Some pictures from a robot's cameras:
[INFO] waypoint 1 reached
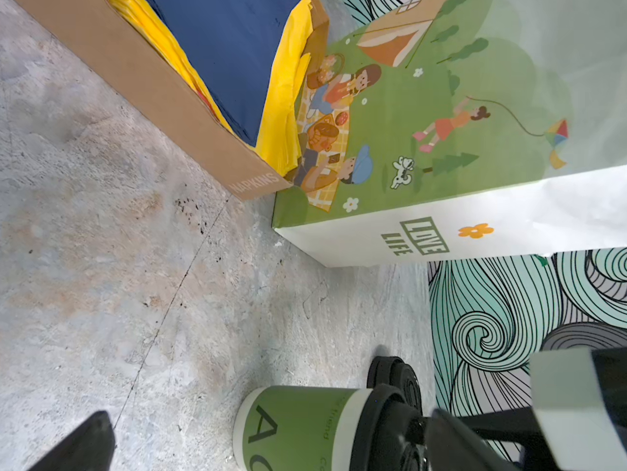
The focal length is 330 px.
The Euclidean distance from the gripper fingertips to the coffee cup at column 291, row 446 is 14 centimetres.
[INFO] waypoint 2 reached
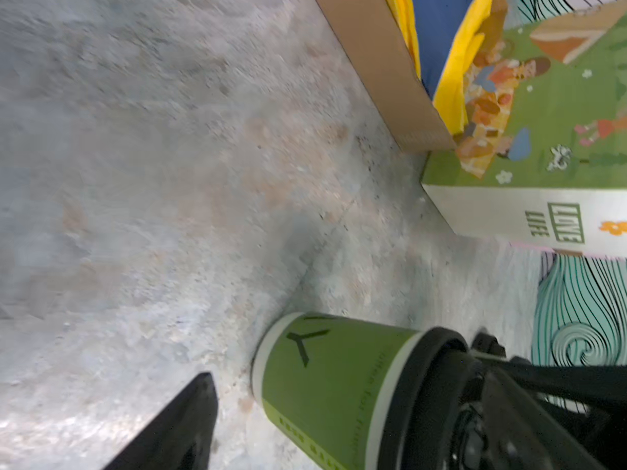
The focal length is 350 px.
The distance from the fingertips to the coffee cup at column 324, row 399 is 9 centimetres.
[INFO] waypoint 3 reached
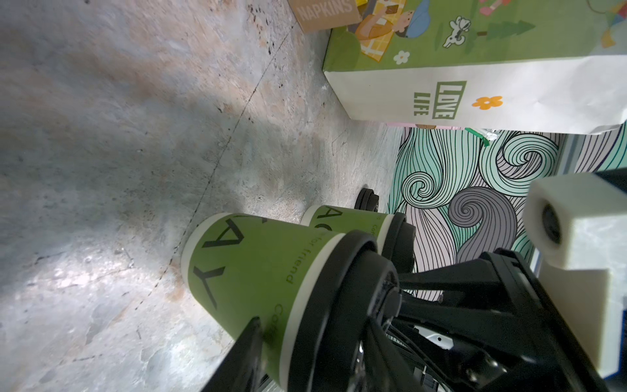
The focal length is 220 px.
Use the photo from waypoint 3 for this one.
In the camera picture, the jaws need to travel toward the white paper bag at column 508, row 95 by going up.
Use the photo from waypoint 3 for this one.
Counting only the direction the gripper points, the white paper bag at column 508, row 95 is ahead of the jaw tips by 16 centimetres.
